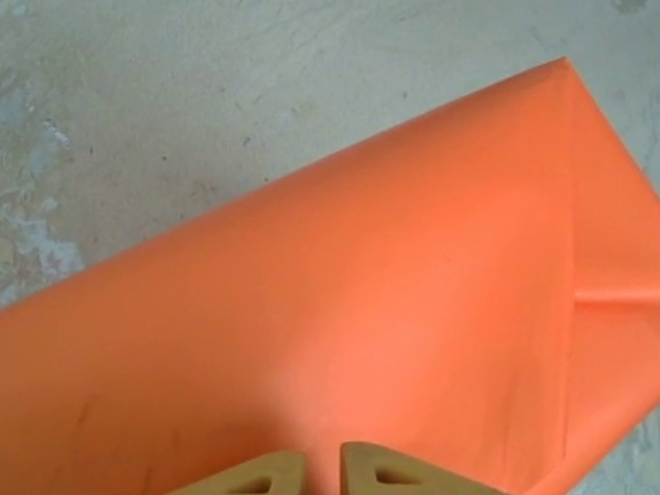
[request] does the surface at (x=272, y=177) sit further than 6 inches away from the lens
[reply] Yes.
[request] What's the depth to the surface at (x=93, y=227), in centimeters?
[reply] 23.5 centimeters.
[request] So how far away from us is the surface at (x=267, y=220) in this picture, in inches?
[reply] 4.1 inches.
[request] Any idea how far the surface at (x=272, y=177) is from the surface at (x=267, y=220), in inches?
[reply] 6.7 inches.
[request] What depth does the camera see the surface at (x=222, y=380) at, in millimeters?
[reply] 91 millimeters.
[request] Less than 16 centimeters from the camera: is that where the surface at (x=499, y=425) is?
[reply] Yes.
